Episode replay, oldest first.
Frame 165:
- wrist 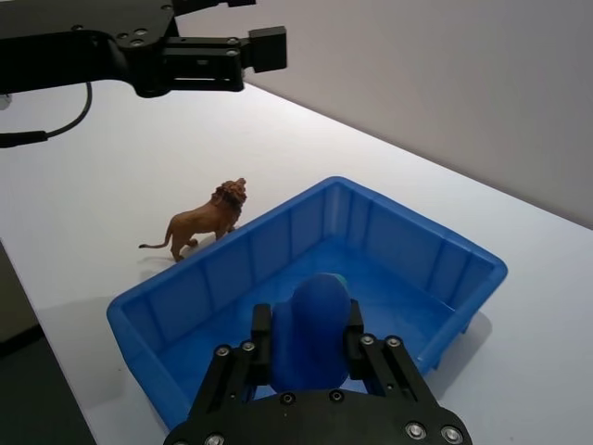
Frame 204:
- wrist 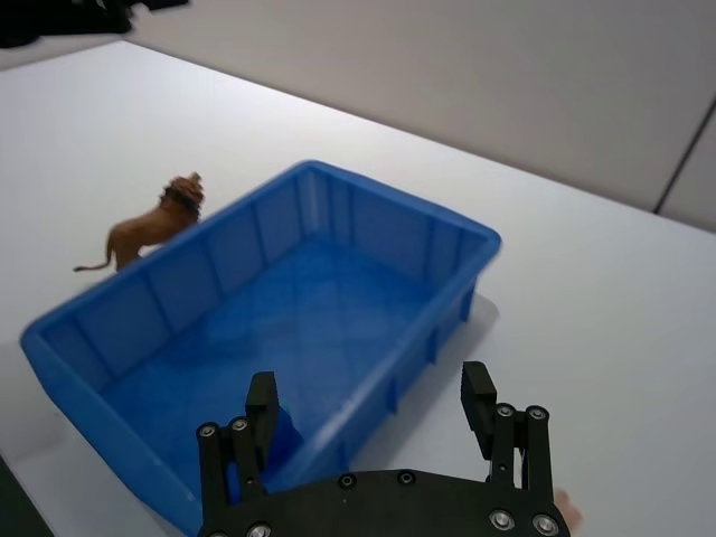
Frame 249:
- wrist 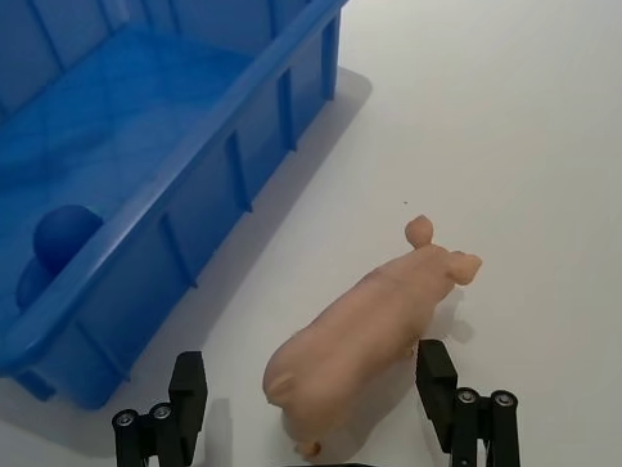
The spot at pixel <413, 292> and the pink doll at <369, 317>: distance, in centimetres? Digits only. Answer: 1.9
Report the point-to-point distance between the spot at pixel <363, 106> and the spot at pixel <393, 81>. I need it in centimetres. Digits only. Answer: 3.1
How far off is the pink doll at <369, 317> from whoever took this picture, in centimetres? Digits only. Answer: 16.3
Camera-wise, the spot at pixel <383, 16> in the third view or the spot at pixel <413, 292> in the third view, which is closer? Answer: spot at pixel <413, 292> in the third view
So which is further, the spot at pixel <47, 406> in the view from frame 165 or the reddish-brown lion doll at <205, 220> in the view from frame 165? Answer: spot at pixel <47, 406> in the view from frame 165
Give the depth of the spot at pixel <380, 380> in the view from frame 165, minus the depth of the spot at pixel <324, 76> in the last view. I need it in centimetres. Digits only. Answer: -15.1
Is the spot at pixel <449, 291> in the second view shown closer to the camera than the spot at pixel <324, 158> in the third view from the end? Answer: Yes.
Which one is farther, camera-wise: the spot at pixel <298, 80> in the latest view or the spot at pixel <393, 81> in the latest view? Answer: spot at pixel <393, 81> in the latest view
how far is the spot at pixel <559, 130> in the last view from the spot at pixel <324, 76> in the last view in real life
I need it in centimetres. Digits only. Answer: 13.5
